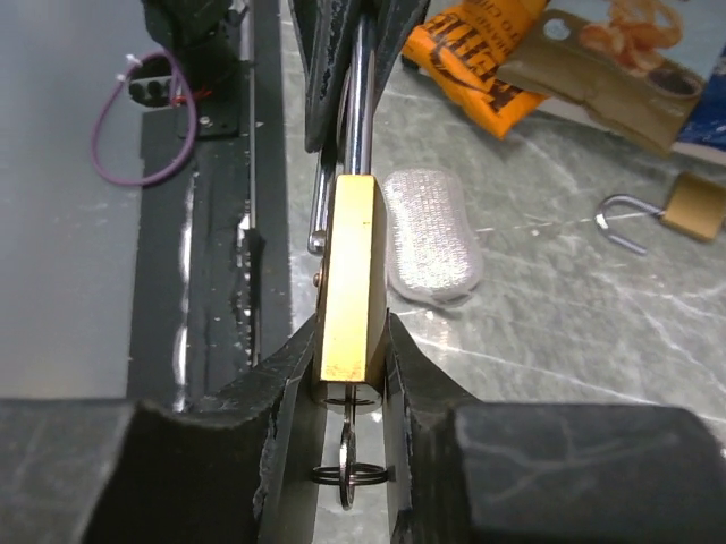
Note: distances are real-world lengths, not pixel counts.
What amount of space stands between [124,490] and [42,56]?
72.9 centimetres

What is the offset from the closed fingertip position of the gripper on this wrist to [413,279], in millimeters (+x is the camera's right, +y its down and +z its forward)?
(46, -9, 281)

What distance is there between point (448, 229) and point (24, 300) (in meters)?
0.43

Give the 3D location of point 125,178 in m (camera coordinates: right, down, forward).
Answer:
(-0.274, -0.102, 0.494)

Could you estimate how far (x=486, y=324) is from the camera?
16.78 inches

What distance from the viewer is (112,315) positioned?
1.429 feet

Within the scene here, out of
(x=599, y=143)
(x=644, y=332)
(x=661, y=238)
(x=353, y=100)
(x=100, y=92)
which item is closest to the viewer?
(x=353, y=100)

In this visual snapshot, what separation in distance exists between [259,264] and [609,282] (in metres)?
0.35

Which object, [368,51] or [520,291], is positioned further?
[520,291]

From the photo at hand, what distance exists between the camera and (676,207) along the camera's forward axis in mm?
452

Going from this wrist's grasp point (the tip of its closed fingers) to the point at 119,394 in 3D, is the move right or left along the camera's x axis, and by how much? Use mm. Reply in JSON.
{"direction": "left", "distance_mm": 226}

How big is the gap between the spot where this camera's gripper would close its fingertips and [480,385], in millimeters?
291

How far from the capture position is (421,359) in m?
0.10

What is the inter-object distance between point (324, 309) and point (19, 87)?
0.67m

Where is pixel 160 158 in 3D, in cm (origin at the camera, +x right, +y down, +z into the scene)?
(-23.8, -12.6, 50.0)

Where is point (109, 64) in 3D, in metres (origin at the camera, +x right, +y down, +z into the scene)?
(-0.331, -0.260, 0.558)

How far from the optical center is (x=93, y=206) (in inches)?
18.98

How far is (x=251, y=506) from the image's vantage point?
0.06 m

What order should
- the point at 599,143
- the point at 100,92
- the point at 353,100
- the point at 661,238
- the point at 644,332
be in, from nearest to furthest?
the point at 353,100 → the point at 644,332 → the point at 661,238 → the point at 599,143 → the point at 100,92

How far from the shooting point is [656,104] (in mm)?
448

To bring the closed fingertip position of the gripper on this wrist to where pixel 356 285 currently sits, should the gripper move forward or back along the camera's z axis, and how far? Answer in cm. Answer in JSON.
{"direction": "back", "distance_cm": 5.6}

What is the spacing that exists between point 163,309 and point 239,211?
5.00 inches

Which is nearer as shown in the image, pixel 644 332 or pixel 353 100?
pixel 353 100

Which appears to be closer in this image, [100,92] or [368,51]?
[368,51]

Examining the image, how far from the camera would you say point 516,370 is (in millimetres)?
410

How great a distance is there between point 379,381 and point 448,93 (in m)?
0.46

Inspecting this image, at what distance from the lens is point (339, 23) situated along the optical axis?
0.13 metres
